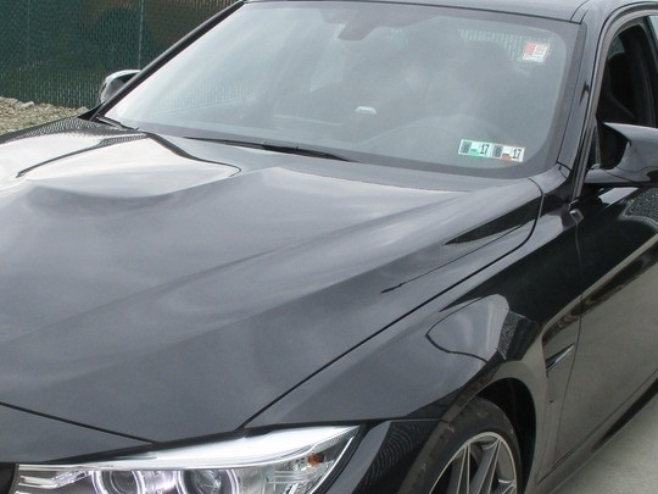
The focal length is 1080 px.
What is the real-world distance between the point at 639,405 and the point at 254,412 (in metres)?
2.20

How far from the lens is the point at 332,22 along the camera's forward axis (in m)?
3.69

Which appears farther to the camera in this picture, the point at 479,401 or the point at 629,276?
the point at 629,276

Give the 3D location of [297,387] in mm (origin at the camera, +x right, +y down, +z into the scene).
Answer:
(-57, 260, 2002)

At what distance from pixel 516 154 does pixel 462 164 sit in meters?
0.15

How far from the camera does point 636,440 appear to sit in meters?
4.26

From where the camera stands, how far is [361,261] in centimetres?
241

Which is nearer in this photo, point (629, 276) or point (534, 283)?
point (534, 283)

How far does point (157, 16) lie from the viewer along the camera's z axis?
10699mm

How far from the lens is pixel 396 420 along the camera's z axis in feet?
6.84

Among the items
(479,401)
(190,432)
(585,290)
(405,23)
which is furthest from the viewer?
(405,23)

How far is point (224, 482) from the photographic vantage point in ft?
6.15

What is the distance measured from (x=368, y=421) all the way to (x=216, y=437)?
0.31 meters

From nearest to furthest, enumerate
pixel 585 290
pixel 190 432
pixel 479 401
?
pixel 190 432
pixel 479 401
pixel 585 290

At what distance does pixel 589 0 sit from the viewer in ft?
11.9

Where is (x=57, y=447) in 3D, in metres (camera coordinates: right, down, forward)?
(-0.47, 0.35, 1.85)

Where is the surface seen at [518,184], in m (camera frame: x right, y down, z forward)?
(0.50, -0.16, 2.97)

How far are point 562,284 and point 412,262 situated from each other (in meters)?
0.54

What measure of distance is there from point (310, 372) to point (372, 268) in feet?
1.35

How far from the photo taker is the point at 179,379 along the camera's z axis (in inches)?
77.8

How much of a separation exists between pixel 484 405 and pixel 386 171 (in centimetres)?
88

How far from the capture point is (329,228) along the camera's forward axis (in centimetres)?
258

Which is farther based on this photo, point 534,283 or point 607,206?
point 607,206
